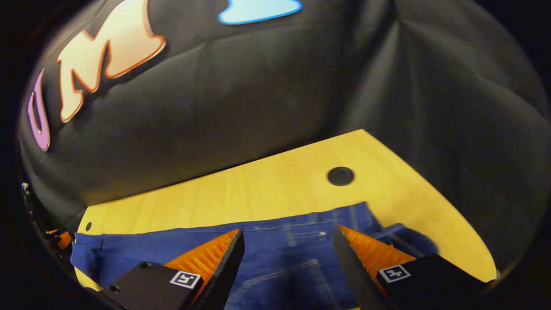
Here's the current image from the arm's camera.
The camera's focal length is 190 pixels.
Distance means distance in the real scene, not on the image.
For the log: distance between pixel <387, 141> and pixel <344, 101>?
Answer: 26.4 centimeters
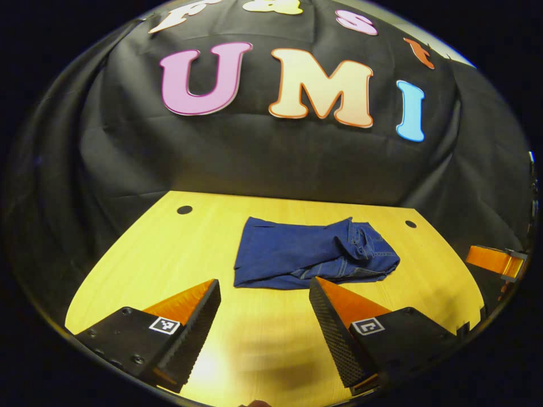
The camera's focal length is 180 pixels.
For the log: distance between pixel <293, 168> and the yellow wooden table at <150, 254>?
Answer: 51.2 centimeters
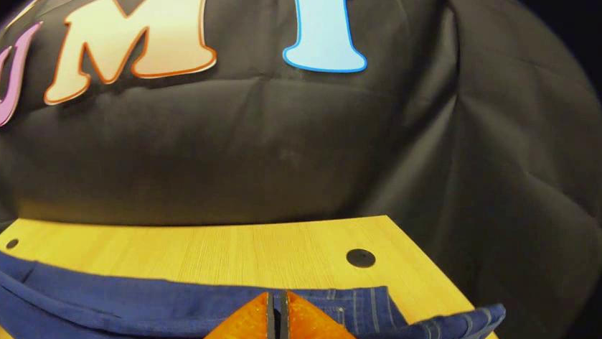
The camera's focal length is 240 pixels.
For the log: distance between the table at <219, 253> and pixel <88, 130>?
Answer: 39.4 centimeters
